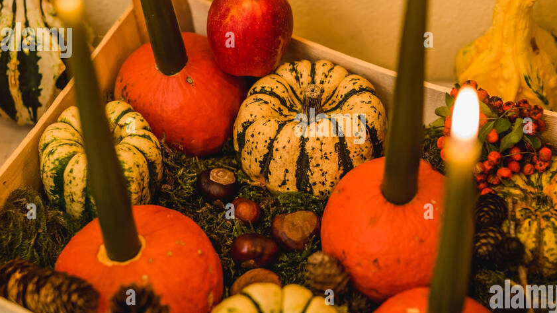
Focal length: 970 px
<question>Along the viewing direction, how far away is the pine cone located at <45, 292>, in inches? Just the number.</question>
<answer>23.6</answer>
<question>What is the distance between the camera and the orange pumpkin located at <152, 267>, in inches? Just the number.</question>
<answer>24.4</answer>
